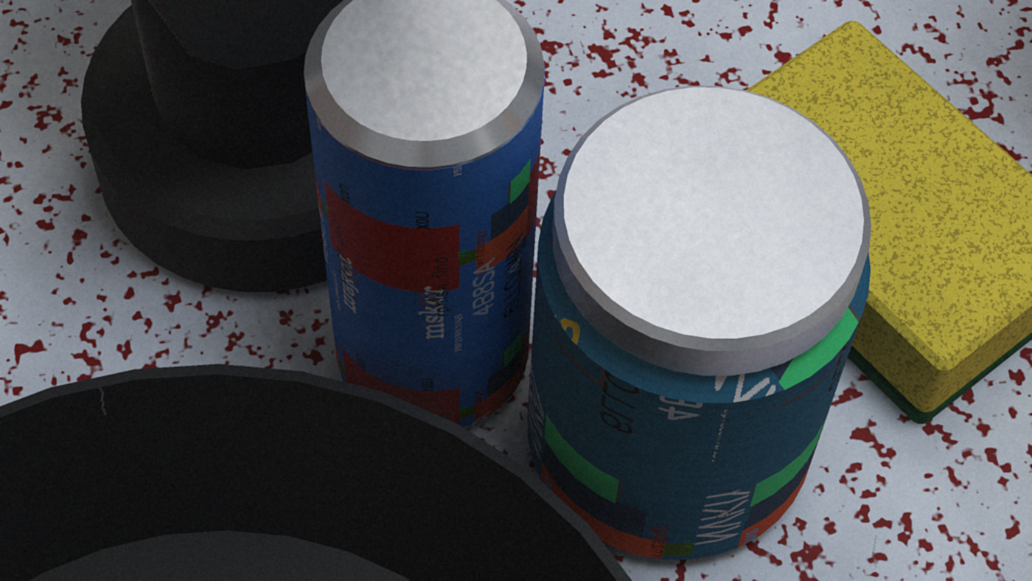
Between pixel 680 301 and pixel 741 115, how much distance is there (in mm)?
52

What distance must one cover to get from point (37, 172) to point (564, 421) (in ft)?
0.63

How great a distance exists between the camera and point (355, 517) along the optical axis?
503 mm

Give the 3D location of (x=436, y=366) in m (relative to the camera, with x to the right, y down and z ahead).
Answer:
(-0.020, 0.019, 0.495)

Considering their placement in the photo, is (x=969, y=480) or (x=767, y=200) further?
(x=969, y=480)

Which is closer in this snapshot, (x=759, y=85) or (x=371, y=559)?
(x=371, y=559)

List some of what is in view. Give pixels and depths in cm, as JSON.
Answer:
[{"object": "sponge", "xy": [921, 220], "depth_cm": 53.1}]

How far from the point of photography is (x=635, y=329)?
0.42 metres

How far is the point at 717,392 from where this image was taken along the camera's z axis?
1.418ft

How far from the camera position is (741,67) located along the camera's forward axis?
0.60m

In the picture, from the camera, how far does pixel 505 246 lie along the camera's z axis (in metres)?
0.46

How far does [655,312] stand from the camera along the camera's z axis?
421 millimetres

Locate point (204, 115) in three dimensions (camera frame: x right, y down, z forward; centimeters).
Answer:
(-8.2, -4.6, 51.5)

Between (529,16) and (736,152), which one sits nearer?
(736,152)

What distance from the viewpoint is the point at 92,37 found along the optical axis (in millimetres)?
598

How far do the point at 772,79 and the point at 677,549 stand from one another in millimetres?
140

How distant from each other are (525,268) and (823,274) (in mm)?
86

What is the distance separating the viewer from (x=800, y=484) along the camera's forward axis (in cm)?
51.0
